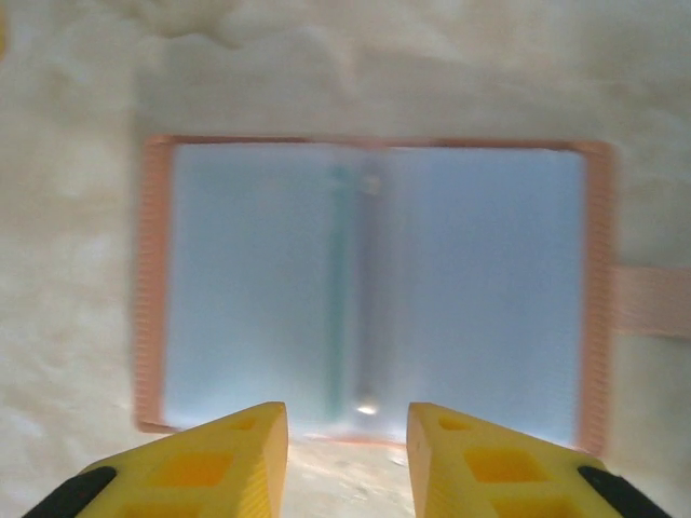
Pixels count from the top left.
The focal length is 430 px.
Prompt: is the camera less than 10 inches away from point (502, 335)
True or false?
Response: true

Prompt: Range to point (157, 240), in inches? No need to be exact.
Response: 6

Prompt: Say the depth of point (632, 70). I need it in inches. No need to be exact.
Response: 6

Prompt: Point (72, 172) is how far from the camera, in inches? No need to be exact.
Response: 6

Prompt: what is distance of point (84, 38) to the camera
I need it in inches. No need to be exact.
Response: 6

